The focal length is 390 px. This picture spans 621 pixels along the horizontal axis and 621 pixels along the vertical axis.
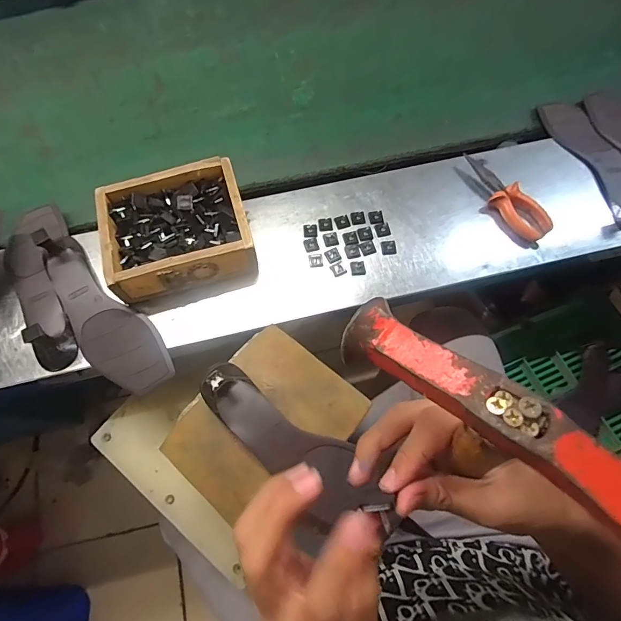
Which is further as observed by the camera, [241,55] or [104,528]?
[104,528]

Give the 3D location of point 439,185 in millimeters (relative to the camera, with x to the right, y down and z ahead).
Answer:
(187, -184, 578)

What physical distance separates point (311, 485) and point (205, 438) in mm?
235

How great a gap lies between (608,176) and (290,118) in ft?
1.589

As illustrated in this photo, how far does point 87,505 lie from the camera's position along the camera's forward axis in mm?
1153

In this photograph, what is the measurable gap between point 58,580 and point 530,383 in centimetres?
127.3

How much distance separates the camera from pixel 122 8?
0.723m

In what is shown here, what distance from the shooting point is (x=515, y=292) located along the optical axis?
3.329ft

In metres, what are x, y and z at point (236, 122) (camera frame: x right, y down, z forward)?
(-0.123, -0.312, 0.631)

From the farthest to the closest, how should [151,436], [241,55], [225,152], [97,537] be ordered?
[97,537], [241,55], [225,152], [151,436]

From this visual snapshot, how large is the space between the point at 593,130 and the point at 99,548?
151.5cm

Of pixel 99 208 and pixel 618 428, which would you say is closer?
pixel 99 208

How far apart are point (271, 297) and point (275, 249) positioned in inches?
2.76

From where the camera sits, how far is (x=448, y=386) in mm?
168

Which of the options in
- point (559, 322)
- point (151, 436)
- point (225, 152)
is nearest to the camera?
point (151, 436)

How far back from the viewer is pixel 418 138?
63.4cm

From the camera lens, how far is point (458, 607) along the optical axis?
0.350 metres

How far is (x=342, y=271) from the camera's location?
52.5cm

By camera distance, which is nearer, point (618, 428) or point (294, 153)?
point (294, 153)

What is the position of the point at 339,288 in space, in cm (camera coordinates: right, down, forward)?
(3.7, -3.0, 52.0)

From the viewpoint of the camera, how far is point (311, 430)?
0.426m

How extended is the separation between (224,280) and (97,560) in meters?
1.090

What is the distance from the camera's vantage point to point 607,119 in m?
0.613
